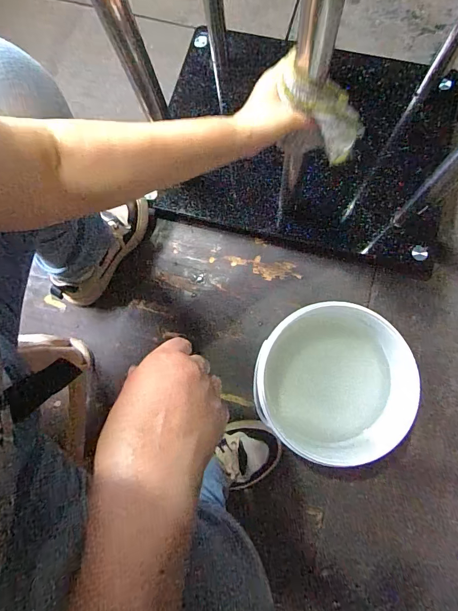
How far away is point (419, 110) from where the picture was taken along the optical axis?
69.3 centimetres

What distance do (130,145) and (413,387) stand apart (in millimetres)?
491

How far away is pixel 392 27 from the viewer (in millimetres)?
775

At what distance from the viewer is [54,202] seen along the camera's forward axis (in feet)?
1.077

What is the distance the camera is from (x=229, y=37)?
29.57 inches

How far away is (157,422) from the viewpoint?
0.712 ft

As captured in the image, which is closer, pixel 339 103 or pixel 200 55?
pixel 339 103

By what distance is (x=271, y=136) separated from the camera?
0.385 m

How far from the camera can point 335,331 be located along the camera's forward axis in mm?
685

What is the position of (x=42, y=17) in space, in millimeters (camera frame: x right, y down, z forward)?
(-447, -691, 837)

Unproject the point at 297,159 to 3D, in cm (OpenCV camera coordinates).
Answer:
(13.7, -29.3, 69.2)

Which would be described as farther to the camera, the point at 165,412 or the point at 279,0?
the point at 279,0

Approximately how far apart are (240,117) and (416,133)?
0.509 metres

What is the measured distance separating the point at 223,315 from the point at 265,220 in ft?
0.664

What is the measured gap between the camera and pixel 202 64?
2.538 ft

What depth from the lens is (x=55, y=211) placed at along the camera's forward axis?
13.53 inches

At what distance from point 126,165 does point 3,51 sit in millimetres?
152

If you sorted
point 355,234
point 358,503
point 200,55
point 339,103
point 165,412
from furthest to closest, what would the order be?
point 200,55 → point 355,234 → point 358,503 → point 339,103 → point 165,412

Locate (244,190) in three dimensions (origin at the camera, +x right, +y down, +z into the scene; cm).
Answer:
(3.2, -23.0, 69.6)

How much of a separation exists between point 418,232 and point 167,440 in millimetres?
649

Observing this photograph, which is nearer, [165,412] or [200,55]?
[165,412]

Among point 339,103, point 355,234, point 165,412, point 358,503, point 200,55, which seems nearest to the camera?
point 165,412

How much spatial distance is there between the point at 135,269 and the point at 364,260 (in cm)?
45.8
